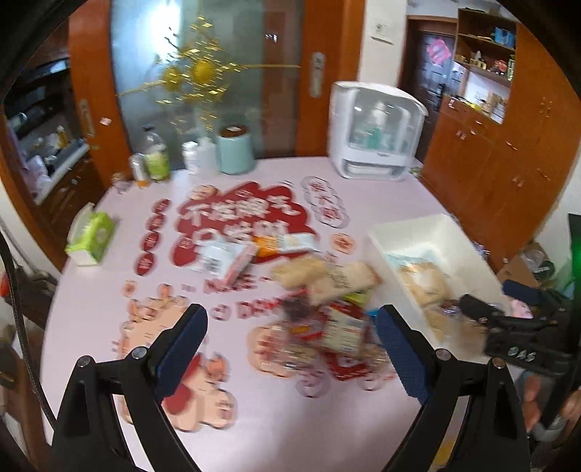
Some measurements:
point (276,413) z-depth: 25 cm
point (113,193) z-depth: 60 cm
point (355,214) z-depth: 54 cm
